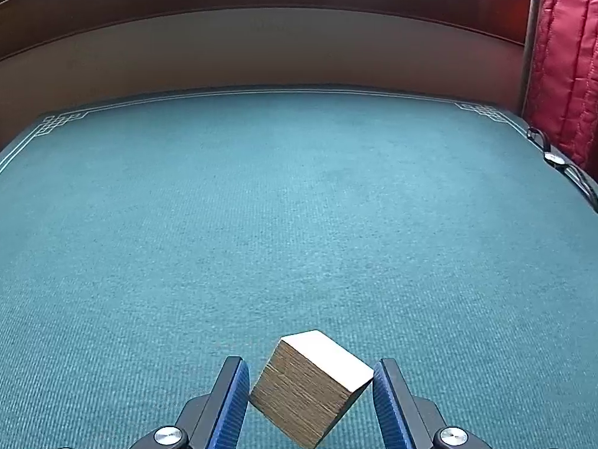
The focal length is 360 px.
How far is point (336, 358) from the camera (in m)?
0.12
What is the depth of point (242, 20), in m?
0.45
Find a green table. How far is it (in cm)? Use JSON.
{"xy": [248, 225], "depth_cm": 24.6}
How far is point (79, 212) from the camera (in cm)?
25.1
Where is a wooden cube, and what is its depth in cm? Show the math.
Location: (311, 390)
Endpoints: (271, 354), (344, 414)
Apparent span = √((344 - 271)² + (414 - 354)²) = 94 px
True span ≈ 3.2 cm
Depth = focal length × true span / apparent span = 360 × 3.2 / 94 = 12.3 cm
